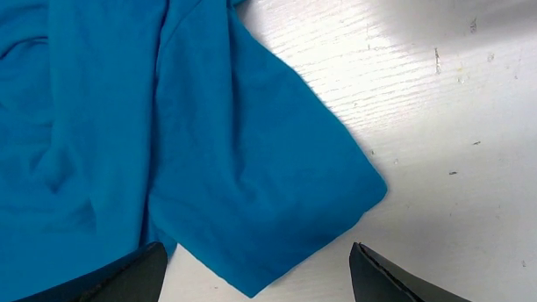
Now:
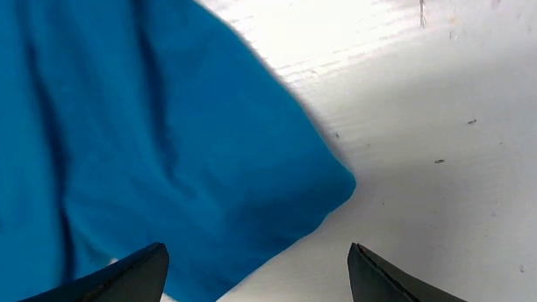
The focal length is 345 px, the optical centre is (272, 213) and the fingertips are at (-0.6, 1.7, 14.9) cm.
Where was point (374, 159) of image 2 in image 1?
[401, 171]
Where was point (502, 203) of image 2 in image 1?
[503, 207]
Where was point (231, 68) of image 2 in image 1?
[294, 99]
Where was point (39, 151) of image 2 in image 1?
[141, 154]
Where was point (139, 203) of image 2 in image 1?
[207, 202]
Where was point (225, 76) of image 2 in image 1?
[289, 105]
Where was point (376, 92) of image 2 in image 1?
[403, 120]
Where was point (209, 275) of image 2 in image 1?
[260, 265]
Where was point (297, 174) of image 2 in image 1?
[340, 181]
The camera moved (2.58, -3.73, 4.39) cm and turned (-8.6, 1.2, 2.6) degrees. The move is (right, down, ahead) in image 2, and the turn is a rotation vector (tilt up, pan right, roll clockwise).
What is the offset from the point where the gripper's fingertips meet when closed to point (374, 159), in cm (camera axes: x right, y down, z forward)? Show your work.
Same point in image 1: (401, 171)
Lens distortion: small
Without the rotation = (401, 171) rotated by (8.6, -1.2, -2.6) degrees = (393, 112)
Shift in y = 112 - 159 = -47 px
Pixels from centre = 112 - 213 = -101 px
Depth = (focal length * move down - pixels from centre * move ahead) / shift = (345 * (-3.73) - (-101) * 4.39) / (-47) = (-1286.85 - (-443.39)) / (-47) = -843.46 / (-47) = 17.9 cm
Right of the camera = (x - centre x) * depth / focal length = (374 - 272) * 17.9 / 345 = 5.3 cm
Down from the camera = (y - centre y) * depth / focal length = (159 - 213) * 17.9 / 345 = -2.8 cm
From the fingertips = (right, down, depth) - fingertips = (5.3, -2.8, 17.9) - (-0.6, 1.7, 14.9) = (5.9, -4.5, 3.0) cm
Between the fingers? no
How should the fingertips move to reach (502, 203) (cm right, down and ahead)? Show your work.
Same point in image 1: (503, 207)
Lens distortion: small
Without the rotation = (503, 207) rotated by (8.6, -1.2, -2.6) degrees = (495, 145)
Shift in y = 145 - 203 = -58 px
Pixels from centre = 145 - 213 = -68 px
Depth = (focal length * move down - pixels from centre * move ahead) / shift = (345 * (-3.73) - (-68) * 4.39) / (-58) = (-1286.85 - (-298.52)) / (-58) = -988.33 / (-58) = 17.0 cm
Right of the camera: about 11.5 cm
Down from the camera: about -0.5 cm
From the fingertips = (right, down, depth) - fingertips = (11.5, -0.5, 17.0) - (-0.6, 1.7, 14.9) = (12.1, -2.2, 2.1) cm
Between the fingers? no
